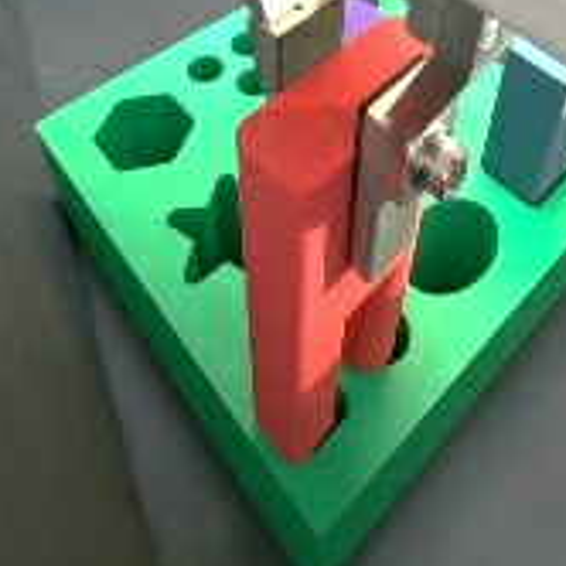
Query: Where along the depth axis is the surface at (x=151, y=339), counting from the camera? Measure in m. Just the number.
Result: 0.268
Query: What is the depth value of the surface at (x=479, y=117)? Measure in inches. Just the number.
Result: 11.5
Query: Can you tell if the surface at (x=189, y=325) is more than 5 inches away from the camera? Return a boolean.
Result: true
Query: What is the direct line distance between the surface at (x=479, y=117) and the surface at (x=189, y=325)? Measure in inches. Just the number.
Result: 7.2
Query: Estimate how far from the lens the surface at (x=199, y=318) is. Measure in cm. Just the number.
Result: 22.7
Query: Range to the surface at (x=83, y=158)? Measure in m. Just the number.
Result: 0.281
